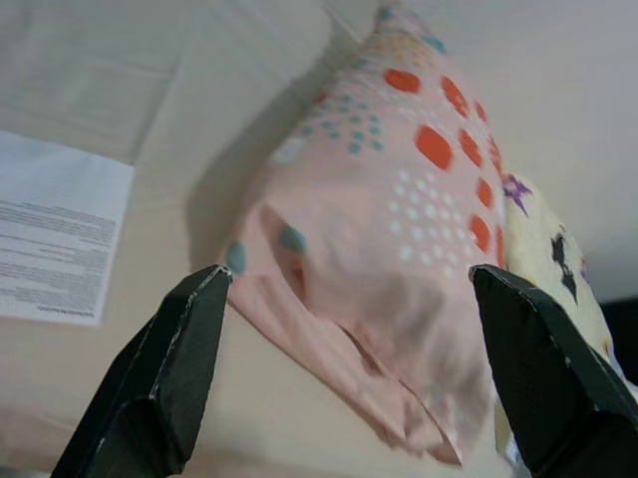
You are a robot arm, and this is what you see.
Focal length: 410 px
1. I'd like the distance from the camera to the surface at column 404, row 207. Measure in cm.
Roughly 40.7 cm from the viewpoint.
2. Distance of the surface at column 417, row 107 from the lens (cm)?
I'd estimate 51.8 cm.
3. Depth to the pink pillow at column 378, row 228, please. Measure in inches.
15.3 in.
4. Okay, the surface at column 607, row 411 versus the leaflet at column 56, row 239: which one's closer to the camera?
Going with the surface at column 607, row 411.
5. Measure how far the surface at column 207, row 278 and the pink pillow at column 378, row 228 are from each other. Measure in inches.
Estimated: 11.9 in.
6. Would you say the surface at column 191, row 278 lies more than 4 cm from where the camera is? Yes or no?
Yes.
